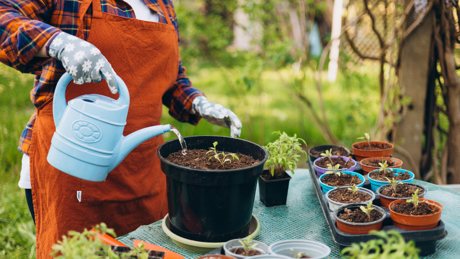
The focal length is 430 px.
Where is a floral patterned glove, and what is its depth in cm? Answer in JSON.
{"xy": [81, 60], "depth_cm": 99.4}
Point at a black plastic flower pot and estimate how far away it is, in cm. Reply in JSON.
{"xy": [211, 191], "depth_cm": 99.8}
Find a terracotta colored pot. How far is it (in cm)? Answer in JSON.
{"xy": [416, 219], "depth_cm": 98.6}
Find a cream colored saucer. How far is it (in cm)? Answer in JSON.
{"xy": [205, 245], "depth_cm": 102.9}
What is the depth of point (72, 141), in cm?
97.1
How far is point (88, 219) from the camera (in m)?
1.300
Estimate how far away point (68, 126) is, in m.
0.972
